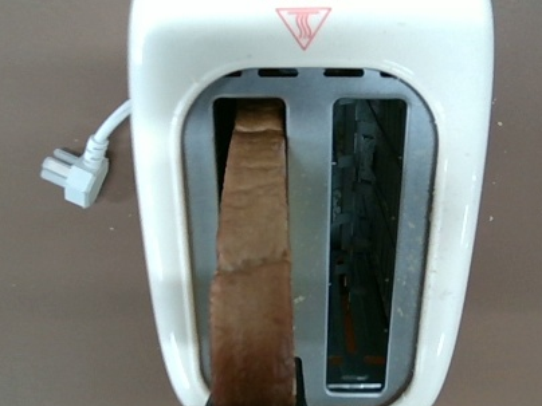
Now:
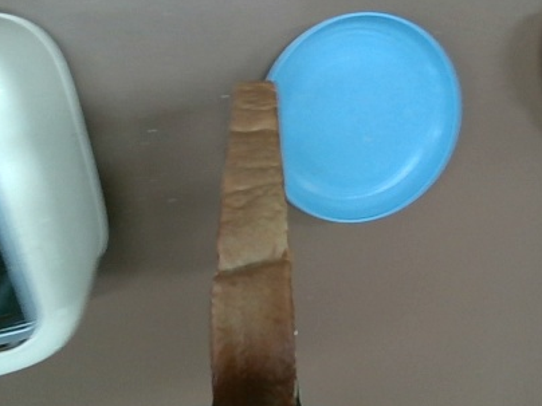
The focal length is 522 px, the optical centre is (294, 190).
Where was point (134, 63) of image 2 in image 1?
[511, 28]
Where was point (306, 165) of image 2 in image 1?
out of view
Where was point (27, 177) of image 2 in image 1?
[472, 183]
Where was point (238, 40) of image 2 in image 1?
out of view
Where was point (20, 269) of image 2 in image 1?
[411, 315]
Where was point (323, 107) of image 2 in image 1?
out of view
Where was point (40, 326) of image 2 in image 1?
[403, 396]
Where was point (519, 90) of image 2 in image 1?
out of view
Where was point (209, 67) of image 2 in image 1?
out of view
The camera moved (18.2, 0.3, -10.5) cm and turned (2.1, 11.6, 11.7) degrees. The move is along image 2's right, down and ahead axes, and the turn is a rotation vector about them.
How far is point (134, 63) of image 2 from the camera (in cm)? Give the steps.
Same point in image 1: (511, 28)
Lens distortion: small
Without the rotation = (511, 28) rotated by (-2.1, -11.6, -11.7) degrees = (362, 29)
Disparity in x = 362 − 134 = 228 px
Pixels from centre = 362 − 294 = 68 px
Depth = (focal length × move right − pixels from centre × move ahead) ÷ disparity = (522 × 18.2 − 68 × (-10.5)) ÷ 228 = (9500.4 − (-714)) ÷ 228 = 10214.4 ÷ 228 = 44.8 cm
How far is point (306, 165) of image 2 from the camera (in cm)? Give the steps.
Same point in image 1: out of view, so can't triangulate
Depth by eye ≈ 50.7 cm
